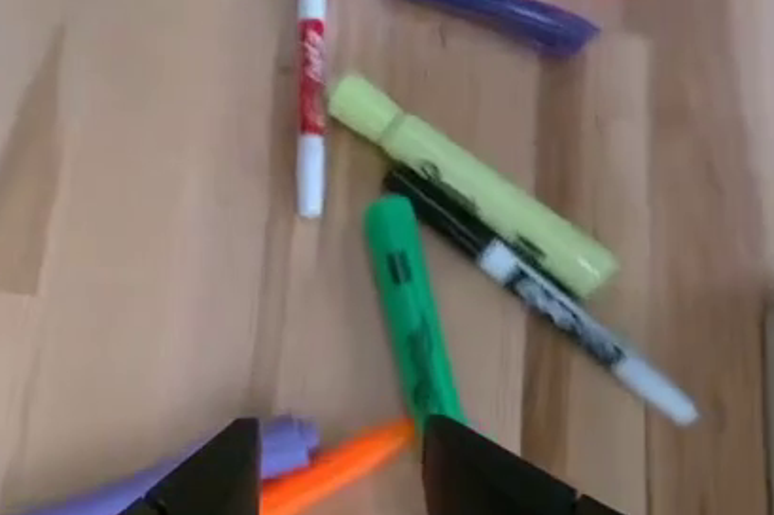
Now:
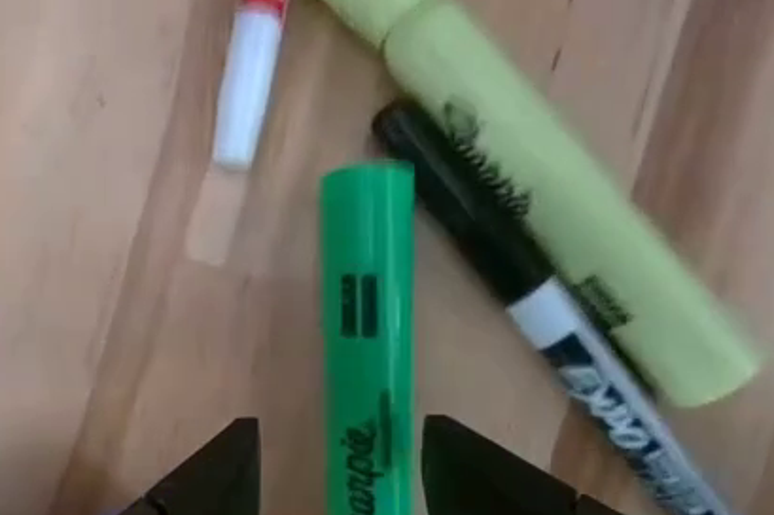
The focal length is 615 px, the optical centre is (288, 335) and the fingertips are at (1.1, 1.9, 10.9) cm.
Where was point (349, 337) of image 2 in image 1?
[397, 284]
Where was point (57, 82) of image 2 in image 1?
[204, 189]
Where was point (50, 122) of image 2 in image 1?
[205, 208]
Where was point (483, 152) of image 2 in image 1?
[448, 184]
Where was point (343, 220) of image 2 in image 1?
[378, 229]
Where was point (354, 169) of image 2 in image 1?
[379, 203]
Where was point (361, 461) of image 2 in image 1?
[417, 351]
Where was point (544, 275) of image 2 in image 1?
[493, 240]
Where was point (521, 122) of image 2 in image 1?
[462, 166]
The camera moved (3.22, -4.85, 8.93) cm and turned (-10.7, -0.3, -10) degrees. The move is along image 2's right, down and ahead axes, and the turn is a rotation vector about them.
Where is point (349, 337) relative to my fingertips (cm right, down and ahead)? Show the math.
In image 1: (397, 284)
Lens distortion: small
Corrected for the turn = (397, 284) rotated by (10.7, 0.3, 10) degrees = (421, 187)
Shift in y = 187 − 337 = -150 px
Pixels from centre = 187 − 335 = -148 px
Depth = (focal length × move down − pixels from centre × move ahead) ÷ shift = (615 × (-4.85) − (-148) × 8.93) ÷ (-150) = (-2982.75 − (-1321.64)) ÷ (-150) = -1661.11 ÷ (-150) = 11.1 cm
Right of the camera = (x − centre x) × depth ÷ focal length = (349 − 288) × 11.1 ÷ 615 = 1.1 cm
Down from the camera = (y − centre y) × depth ÷ focal length = (337 − 335) × 11.1 ÷ 615 = 0.0 cm
Offset = (right, down, depth) − fingertips = (1.1, 0.0, 11.1) − (1.1, 1.9, 10.9) = (0.0, -1.9, 0.2) cm
Would the fingertips close on that exact spot? maybe
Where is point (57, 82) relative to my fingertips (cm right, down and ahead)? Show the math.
In image 1: (204, 189)
Lens distortion: small
Corrected for the turn = (204, 189) rotated by (10.7, 0.3, 10) degrees = (241, 48)
Shift in x = 241 − 57 = 184 px
Pixels from centre = 241 − 288 = -47 px
Depth = (focal length × move right − pixels from centre × move ahead) ÷ shift = (615 × 3.22 − (-47) × 8.93) ÷ 184 = (1980.3 − (-419.71)) ÷ 184 = 2400.01 ÷ 184 = 13.0 cm
Right of the camera = (x − centre x) × depth ÷ focal length = (57 − 288) × 13.0 ÷ 615 = -4.9 cm
Down from the camera = (y − centre y) × depth ÷ focal length = (82 − 335) × 13.0 ÷ 615 = -5.3 cm
Offset = (right, down, depth) − fingertips = (-4.9, -5.3, 13.0) − (1.1, 1.9, 10.9) = (-6.0, -7.2, 2.1) cm
Would the fingertips close on that exact spot? no
